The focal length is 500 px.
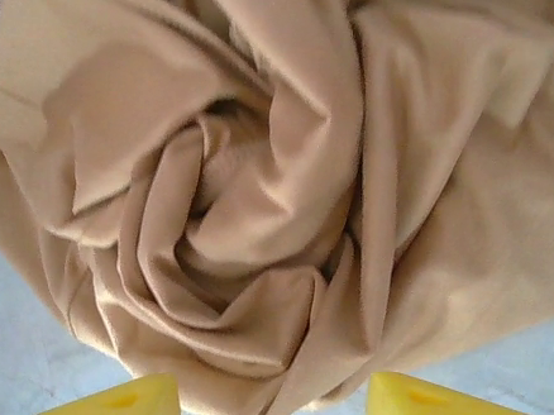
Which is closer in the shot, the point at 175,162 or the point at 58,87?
the point at 175,162

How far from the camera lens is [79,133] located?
0.643 ft

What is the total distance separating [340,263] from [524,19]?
92 millimetres

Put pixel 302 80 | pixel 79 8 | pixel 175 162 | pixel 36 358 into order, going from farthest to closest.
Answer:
pixel 36 358 > pixel 79 8 > pixel 175 162 > pixel 302 80

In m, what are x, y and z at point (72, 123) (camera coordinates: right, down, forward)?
(-0.084, -0.034, 0.201)

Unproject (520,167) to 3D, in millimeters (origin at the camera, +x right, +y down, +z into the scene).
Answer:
(75, -12, 154)

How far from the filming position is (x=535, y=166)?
0.153m

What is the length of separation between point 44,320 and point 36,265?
0.033 m

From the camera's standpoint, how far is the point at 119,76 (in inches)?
7.26

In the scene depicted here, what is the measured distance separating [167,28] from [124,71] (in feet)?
0.084

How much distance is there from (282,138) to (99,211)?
88 mm

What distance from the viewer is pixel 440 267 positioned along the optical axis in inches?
6.02

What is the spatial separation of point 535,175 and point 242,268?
9.4cm

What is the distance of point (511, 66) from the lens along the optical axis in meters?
0.145

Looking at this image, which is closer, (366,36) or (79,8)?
(366,36)

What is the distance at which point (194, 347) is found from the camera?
0.536 ft

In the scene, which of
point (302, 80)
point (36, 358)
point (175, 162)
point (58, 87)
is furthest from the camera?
point (36, 358)

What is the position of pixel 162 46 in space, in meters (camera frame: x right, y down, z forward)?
(-0.039, -0.056, 0.170)

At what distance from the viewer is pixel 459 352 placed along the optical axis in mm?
165

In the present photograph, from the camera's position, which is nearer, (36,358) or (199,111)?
(199,111)

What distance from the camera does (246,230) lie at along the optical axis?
0.482ft

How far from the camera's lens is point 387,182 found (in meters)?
0.147

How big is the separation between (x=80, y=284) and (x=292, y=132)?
0.152m
